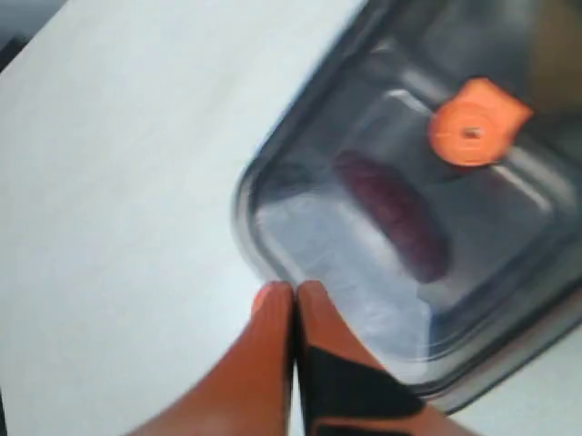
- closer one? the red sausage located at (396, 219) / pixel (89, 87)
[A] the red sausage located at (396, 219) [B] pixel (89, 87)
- A
